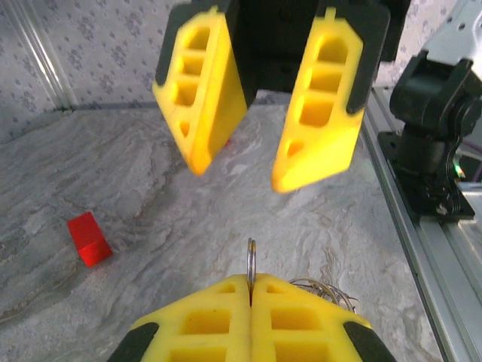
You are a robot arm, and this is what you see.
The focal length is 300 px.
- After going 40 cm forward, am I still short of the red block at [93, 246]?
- No
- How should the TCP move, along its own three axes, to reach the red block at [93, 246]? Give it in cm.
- Left: 17.3 cm / down: 13.5 cm / forward: 19.3 cm
